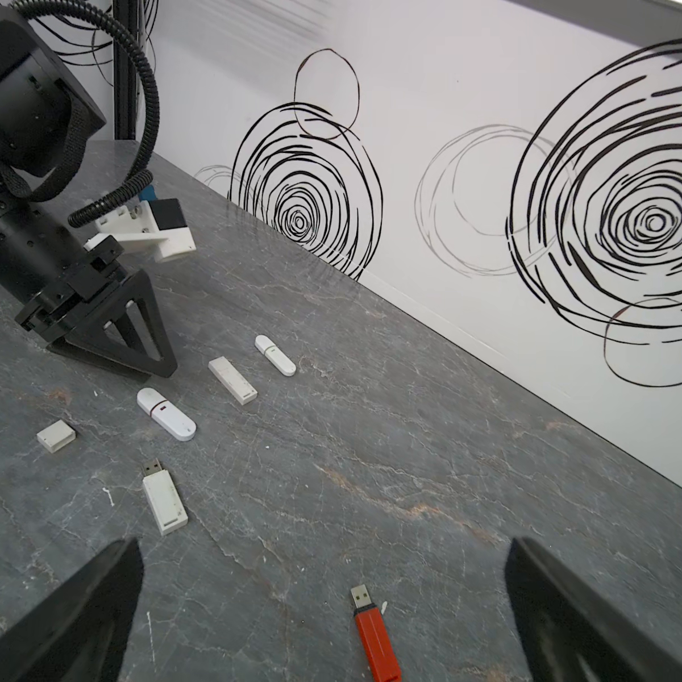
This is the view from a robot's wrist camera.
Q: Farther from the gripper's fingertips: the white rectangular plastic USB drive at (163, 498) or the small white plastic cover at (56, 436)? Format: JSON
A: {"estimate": "small white plastic cover"}
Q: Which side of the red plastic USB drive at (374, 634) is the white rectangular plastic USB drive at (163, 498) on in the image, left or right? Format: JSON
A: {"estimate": "left"}
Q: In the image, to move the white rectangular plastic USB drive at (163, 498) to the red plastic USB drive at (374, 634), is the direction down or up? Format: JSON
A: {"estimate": "down"}
